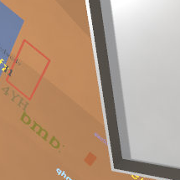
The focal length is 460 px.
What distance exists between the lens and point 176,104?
0.268 m

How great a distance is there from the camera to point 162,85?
26.7 cm

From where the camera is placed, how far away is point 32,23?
0.302 metres

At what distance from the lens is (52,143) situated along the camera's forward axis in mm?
342
